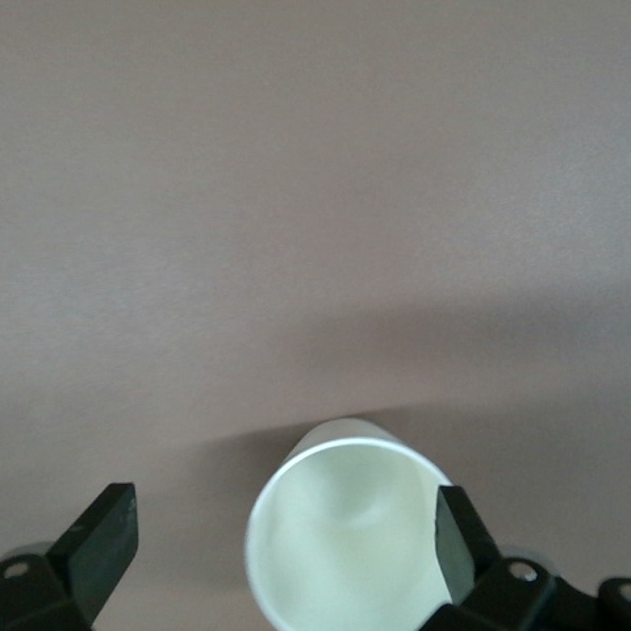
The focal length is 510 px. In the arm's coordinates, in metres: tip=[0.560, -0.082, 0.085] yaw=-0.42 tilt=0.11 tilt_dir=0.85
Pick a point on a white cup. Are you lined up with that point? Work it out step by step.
White cup: pixel (338, 544)
Where the gripper would land: (292, 448)
Gap right in the image ≈ 0.022 m
Gap up in the image ≈ -0.042 m
Image right, in the arm's axes = (cos(yaw), sin(yaw)) = (cos(-0.42), sin(-0.42)) = (0.913, -0.408)
Image up, in the arm's axes = (-sin(yaw), cos(yaw)) = (0.408, 0.913)
Move = gap right × image right + gap up × image up = 0.022 × (0.913, -0.408) + (-0.042) × (0.408, 0.913) = (0.003, -0.047) m
Target = tip + move = (0.560, -0.082) + (0.003, -0.047) = (0.563, -0.129) m
Length of the move = √(0.003² + (-0.047)²) = 0.047 m
Lined up (within 0.02 m)? 0.047 ≥ 0.02, so no
